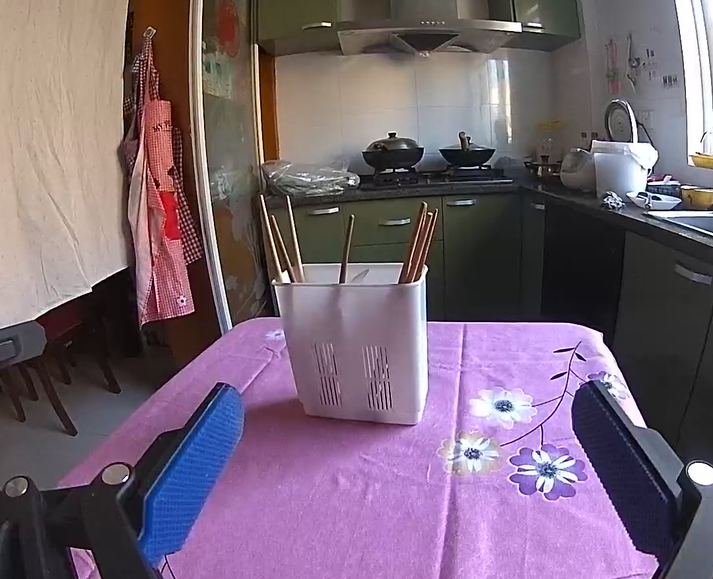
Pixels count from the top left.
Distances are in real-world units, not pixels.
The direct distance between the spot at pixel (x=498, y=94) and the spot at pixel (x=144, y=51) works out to 1958 mm.
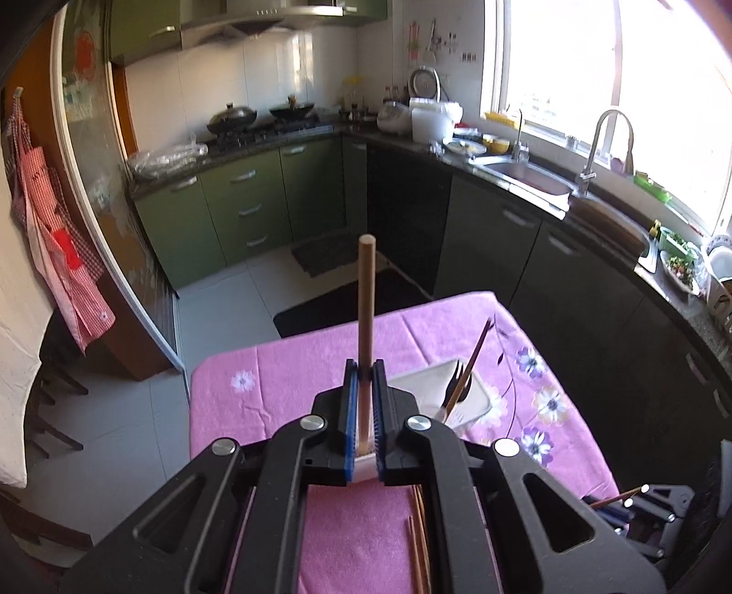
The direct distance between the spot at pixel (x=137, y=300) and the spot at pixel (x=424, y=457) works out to 1243 mm.
